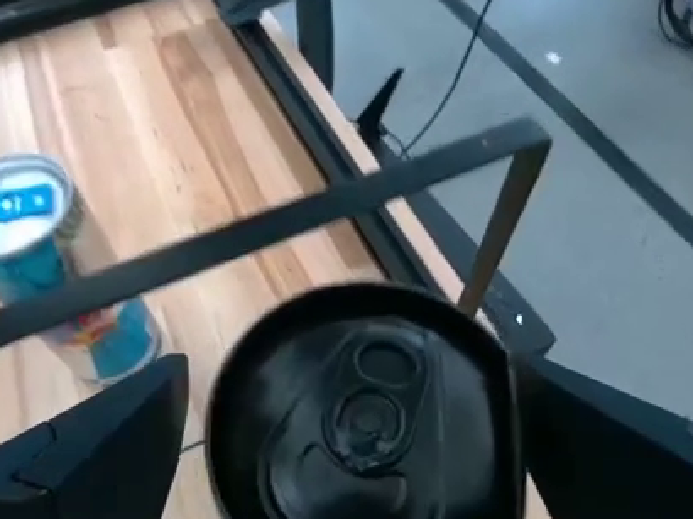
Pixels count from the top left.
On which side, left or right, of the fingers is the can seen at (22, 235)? left
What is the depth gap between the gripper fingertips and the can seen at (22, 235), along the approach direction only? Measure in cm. roughly 9.9 cm
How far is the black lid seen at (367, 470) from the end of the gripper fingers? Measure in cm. roughly 2.3 cm
